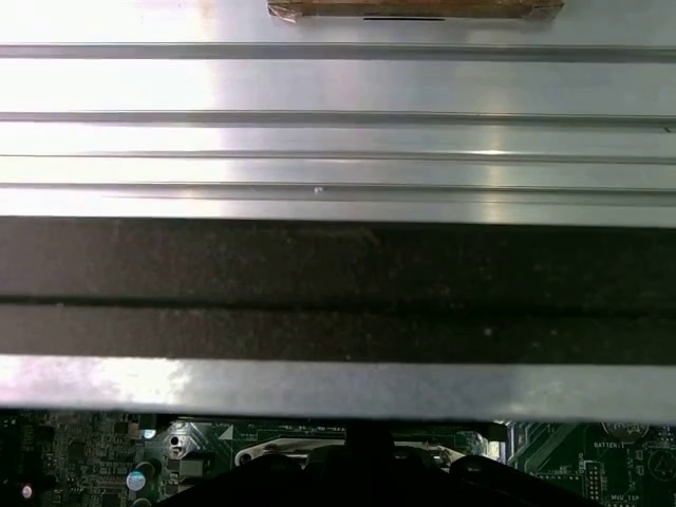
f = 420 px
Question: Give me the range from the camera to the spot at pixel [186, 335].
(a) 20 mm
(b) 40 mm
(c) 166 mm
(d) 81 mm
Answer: (b)

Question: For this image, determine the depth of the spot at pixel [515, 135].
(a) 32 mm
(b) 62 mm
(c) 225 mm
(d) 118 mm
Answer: (c)

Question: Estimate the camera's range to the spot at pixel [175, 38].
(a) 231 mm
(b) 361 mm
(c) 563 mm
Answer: (a)

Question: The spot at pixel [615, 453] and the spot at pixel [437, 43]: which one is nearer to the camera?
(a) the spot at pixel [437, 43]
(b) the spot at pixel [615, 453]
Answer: (b)

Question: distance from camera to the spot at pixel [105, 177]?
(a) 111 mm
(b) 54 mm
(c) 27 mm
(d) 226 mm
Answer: (d)

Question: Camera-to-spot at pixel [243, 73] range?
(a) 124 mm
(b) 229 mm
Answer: (b)

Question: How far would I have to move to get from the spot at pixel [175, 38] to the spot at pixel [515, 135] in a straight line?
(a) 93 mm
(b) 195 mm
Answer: (b)

